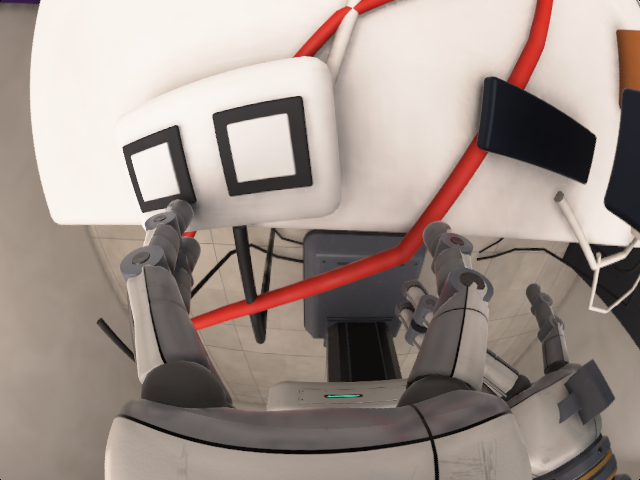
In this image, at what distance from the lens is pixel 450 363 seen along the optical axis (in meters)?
0.049

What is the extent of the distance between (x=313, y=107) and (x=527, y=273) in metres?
1.803

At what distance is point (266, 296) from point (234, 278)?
1.078 meters

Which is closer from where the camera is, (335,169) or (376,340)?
(335,169)

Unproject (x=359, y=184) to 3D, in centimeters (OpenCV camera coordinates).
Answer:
(2.8, -3.9, 16.4)

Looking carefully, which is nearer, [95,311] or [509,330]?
[95,311]

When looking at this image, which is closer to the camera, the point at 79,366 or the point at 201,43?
the point at 201,43

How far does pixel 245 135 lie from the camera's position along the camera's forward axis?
0.102 m

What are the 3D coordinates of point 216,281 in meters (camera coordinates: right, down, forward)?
(-0.563, 0.226, 1.214)

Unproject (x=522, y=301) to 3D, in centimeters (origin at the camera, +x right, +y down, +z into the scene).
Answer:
(153.5, 46.6, 132.8)

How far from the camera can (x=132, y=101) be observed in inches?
4.95

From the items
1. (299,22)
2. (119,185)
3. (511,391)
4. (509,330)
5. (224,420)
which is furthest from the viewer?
(509,330)

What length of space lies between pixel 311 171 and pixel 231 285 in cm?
123.9

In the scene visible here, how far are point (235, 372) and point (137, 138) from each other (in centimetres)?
209.8

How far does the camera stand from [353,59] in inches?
4.76

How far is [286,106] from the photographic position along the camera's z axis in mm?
97

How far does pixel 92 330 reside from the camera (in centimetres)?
102.4

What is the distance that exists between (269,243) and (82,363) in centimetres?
168.5

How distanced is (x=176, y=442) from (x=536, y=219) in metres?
0.286

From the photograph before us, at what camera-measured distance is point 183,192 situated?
117mm

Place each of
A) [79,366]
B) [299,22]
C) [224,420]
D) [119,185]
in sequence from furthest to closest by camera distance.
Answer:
[79,366], [119,185], [299,22], [224,420]

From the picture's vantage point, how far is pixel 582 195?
0.154m

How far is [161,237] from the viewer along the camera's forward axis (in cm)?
8.0
